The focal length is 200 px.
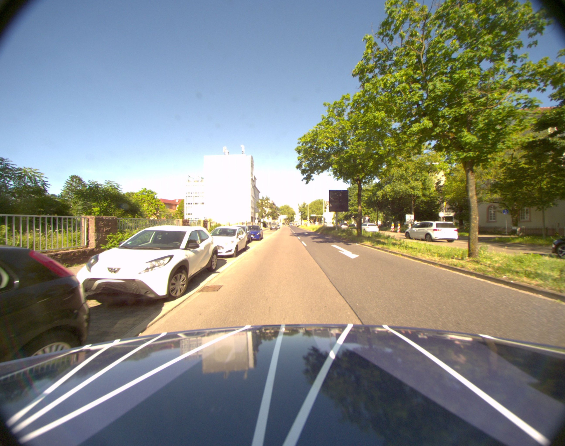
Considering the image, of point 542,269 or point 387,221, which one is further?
point 387,221

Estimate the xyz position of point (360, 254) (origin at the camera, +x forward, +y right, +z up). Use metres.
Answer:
(9.77, 3.80, -1.44)

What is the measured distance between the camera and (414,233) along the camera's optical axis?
55.9 ft

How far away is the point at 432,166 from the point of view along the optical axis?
3203 centimetres

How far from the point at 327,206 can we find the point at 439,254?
74.5 feet

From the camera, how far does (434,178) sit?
102 feet

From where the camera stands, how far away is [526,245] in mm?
13917

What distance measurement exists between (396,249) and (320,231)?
2008 cm

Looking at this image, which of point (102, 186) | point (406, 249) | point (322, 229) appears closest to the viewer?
point (406, 249)

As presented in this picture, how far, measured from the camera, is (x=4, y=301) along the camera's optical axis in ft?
5.52

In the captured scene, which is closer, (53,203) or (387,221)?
(53,203)

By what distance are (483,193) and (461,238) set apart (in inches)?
676

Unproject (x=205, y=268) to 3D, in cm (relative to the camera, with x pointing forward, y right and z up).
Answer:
(582, -231, -127)

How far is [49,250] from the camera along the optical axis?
6.26 meters

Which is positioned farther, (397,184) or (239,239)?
(397,184)

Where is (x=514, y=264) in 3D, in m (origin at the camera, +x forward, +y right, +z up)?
(5.79, 6.76, -1.14)

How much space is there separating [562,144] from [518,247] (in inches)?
250

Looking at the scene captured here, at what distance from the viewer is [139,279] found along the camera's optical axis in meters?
3.62

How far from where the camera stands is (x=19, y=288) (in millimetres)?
1754

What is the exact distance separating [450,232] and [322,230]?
14968 mm

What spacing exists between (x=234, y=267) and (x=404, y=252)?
751 cm

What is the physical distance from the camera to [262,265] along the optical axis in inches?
322

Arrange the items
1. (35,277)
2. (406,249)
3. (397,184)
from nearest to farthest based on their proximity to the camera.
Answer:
(35,277)
(406,249)
(397,184)
